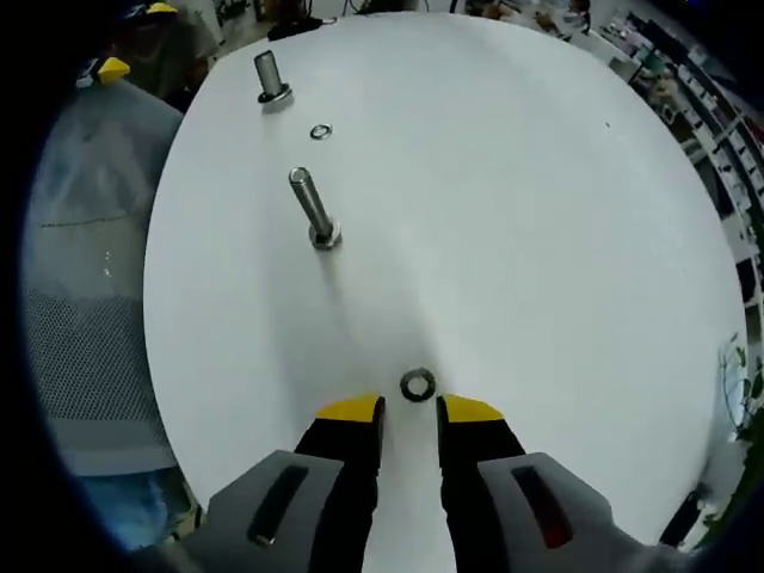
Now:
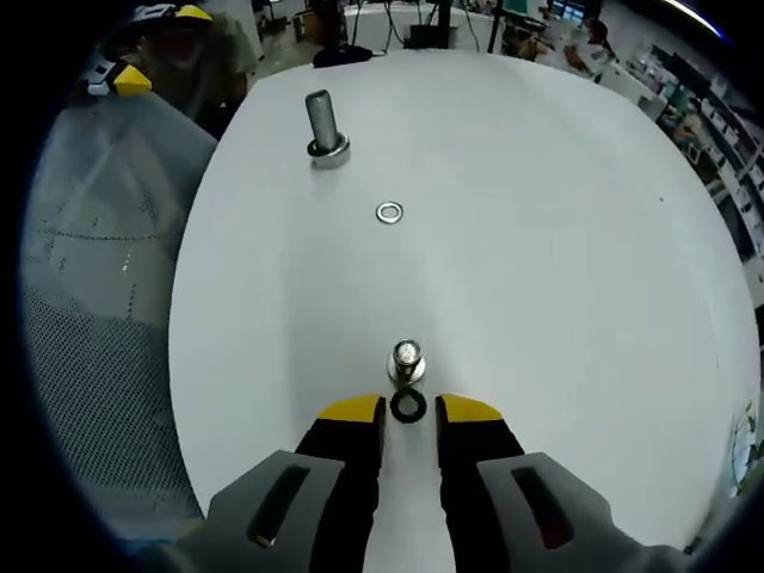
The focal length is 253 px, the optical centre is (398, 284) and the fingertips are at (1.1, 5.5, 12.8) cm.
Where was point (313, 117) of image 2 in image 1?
[261, 73]
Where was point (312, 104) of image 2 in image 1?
[259, 63]
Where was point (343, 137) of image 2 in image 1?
[287, 86]
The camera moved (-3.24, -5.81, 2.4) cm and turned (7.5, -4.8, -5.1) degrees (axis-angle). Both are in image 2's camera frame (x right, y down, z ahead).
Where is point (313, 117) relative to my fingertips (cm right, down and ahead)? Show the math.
In image 1: (261, 73)
Lens distortion: too large to triangulate
Depth ≈ 15.5 cm
Right of the camera ≈ -6.5 cm
Down from the camera ≈ -12.9 cm
From the fingertips = (right, down, depth) - fingertips = (-6.5, -12.9, 15.5) - (1.1, 5.5, 12.8) = (-7.6, -18.4, 2.7) cm
Is that point where the fingertips would close? no
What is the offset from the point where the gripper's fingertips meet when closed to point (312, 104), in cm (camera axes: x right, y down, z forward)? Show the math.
In image 1: (259, 63)
Lens distortion: too large to triangulate
Depth ≈ 14.4 cm
Right of the camera ≈ -6.4 cm
Down from the camera ≈ -13.4 cm
From the fingertips = (right, down, depth) - fingertips = (-6.4, -13.4, 14.4) - (1.1, 5.5, 12.8) = (-7.5, -18.9, 1.6) cm
Is that point where the fingertips would close? no
